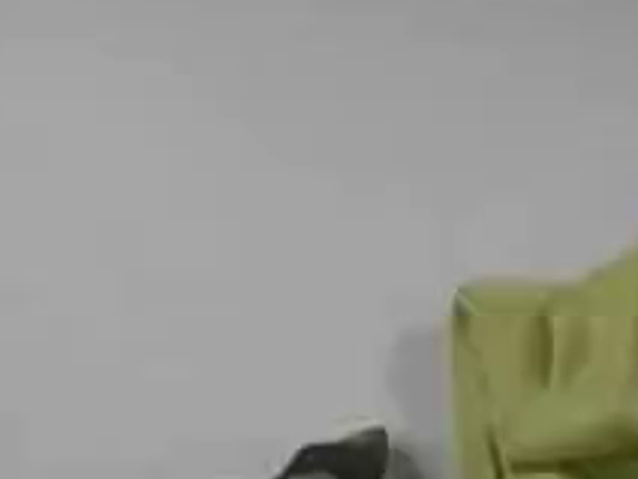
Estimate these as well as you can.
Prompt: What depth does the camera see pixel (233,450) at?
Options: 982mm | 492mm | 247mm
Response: 247mm

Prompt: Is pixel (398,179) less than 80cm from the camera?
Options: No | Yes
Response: Yes

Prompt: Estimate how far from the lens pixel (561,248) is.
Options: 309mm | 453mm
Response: 309mm

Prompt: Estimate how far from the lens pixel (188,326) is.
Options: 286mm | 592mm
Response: 286mm

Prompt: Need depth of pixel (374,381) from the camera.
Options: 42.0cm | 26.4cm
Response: 26.4cm

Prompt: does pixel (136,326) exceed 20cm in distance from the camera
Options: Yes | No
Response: Yes

